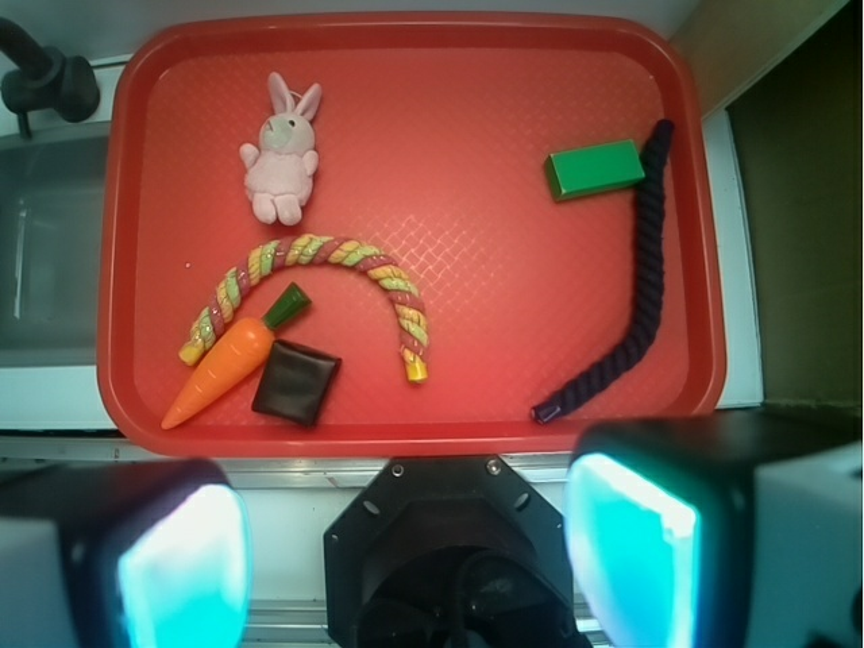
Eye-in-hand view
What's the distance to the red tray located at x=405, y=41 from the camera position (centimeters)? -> 31.6 centimeters
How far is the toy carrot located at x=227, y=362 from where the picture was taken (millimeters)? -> 277 millimeters
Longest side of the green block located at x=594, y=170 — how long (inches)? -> 2.5 inches
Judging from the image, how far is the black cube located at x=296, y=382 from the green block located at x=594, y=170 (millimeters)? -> 242 millimeters
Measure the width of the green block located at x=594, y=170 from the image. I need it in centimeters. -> 3.3 centimeters
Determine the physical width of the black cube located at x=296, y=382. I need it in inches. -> 1.6 inches
